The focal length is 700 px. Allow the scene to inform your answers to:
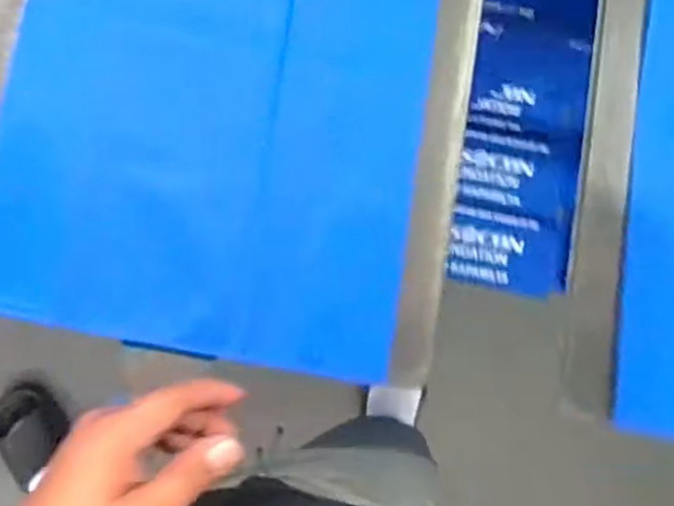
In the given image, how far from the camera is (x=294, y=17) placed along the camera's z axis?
1.809 ft

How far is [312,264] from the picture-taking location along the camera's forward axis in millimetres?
566

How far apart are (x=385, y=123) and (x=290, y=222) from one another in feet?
0.36

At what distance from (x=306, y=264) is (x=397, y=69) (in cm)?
17.2

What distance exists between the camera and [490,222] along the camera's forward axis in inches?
55.09

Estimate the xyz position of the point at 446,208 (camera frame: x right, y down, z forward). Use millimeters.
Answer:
(84, -39, 587)

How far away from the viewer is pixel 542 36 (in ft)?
4.40

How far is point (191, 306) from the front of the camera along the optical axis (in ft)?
1.77

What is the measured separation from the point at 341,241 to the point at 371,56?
151mm

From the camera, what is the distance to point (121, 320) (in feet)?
1.73

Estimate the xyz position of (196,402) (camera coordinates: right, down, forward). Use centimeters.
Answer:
(-8.1, 8.2, 40.7)

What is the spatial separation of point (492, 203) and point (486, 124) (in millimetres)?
154

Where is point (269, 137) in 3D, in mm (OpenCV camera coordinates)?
(-55, -92, 550)

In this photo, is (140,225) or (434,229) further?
(434,229)

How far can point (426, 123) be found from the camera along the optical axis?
576 mm

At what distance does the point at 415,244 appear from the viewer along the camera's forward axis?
0.59 m

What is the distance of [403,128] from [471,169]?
35.54 inches

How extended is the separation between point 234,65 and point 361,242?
0.567 ft

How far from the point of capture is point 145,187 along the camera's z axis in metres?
0.53
